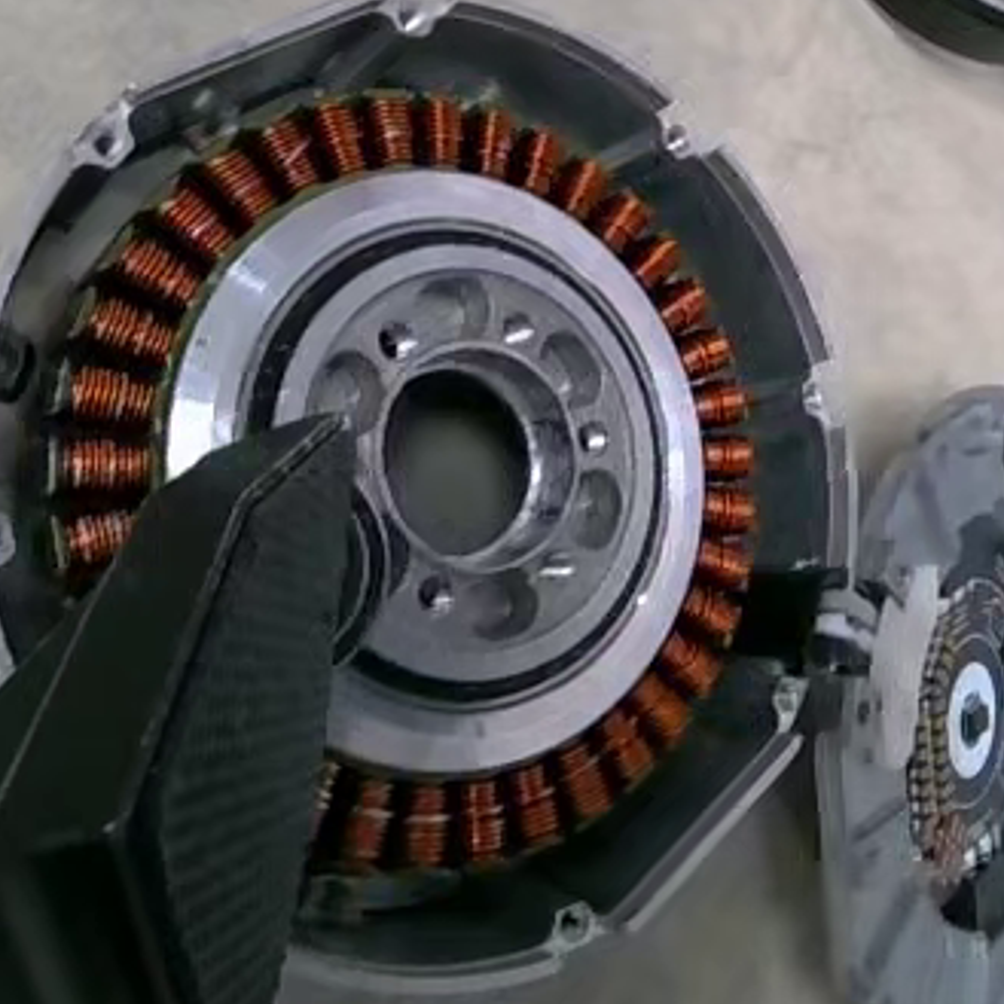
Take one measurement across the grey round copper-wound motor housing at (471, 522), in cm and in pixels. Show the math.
Real span ≈ 8.9 cm
Edges: (71, 149), (761, 792)
Span in pixels = √((761 − 71)² + (792 − 149)²) = 943 px
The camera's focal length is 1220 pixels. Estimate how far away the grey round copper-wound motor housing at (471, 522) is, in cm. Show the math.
Depth = focal length × real span ÷ span in pixels = 1220 × 8.9 ÷ 943 = 11.5 cm
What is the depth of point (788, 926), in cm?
15.6
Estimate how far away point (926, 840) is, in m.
0.15
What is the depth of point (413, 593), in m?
0.11
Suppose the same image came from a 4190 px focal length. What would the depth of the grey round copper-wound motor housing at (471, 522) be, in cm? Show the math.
Depth = focal length × real span ÷ span in pixels = 4190 × 8.9 ÷ 943 = 39.5 cm
